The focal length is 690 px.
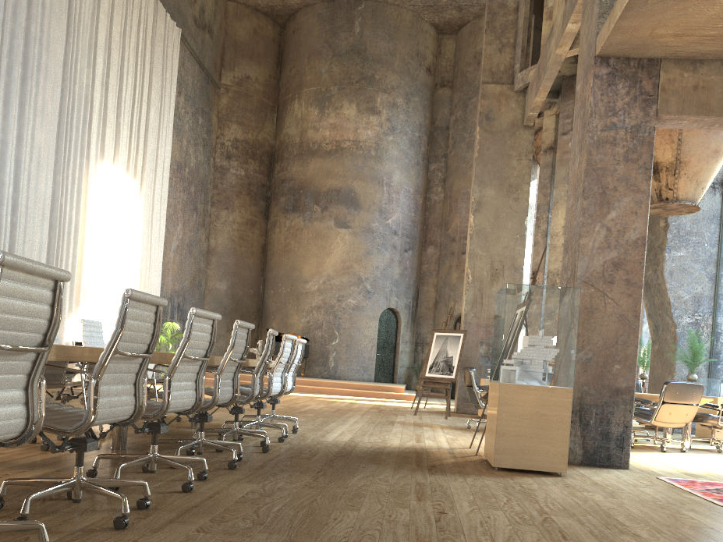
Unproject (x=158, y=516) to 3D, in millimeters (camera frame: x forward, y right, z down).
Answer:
(3039, -941, 1132)

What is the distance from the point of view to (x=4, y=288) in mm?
2038

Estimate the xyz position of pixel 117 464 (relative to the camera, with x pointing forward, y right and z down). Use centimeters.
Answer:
(437, -161, 127)

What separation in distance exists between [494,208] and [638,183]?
23.4 feet

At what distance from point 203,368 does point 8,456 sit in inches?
59.5

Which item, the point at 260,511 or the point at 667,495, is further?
the point at 667,495

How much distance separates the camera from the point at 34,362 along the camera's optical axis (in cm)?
234

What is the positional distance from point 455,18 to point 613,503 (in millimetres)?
20068

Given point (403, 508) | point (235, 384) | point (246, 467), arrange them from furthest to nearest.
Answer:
point (235, 384) → point (246, 467) → point (403, 508)

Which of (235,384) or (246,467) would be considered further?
(235,384)

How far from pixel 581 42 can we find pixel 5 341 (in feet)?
22.5

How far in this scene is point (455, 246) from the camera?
21282 mm

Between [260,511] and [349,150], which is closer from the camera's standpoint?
[260,511]

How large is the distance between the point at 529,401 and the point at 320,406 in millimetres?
6991

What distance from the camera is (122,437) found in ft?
16.6

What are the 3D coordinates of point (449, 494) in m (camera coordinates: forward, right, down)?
(4.21, 0.56, 1.41)

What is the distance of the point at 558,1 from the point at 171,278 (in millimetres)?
11187

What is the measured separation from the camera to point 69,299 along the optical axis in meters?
12.5

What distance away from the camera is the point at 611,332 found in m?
6.46

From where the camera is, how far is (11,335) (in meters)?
2.13

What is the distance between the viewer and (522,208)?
1370cm

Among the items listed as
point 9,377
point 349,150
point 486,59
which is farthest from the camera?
point 349,150

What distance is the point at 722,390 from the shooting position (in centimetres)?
2650
